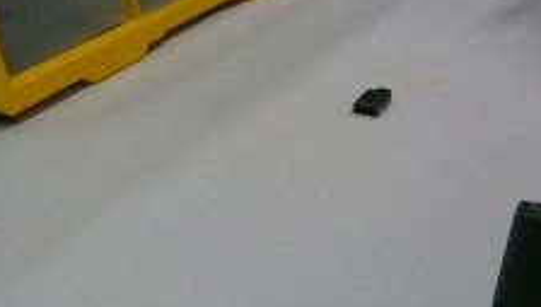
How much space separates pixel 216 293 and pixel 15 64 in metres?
0.211

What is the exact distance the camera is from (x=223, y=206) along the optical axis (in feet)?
0.770

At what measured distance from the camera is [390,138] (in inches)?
10.89

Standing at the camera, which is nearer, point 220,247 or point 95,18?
point 220,247

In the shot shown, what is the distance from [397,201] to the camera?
9.21 inches

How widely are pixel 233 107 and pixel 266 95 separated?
0.079ft

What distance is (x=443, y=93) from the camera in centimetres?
31.4

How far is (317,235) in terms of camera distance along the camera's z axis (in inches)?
8.55

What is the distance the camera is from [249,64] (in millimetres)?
367

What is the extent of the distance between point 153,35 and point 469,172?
244mm

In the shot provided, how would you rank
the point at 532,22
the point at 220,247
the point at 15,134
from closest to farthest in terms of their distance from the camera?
the point at 220,247
the point at 15,134
the point at 532,22

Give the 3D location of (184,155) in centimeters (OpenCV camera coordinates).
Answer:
(-4.5, 0.1, 27.2)

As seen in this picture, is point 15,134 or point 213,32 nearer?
point 15,134

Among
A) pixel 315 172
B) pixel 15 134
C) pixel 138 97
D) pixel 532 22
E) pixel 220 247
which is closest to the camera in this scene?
pixel 220 247

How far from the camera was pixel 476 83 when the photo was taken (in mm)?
323

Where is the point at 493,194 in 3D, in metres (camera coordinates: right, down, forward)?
(0.092, 0.018, 0.236)

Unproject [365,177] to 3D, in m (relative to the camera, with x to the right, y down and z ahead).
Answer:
(0.042, 0.012, 0.250)

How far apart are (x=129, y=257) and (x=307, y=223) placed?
76mm

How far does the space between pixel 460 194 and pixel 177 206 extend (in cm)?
12.2

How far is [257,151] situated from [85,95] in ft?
0.461

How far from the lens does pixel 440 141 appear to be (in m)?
0.273

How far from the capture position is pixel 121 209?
0.774ft

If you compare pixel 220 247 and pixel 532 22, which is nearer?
pixel 220 247
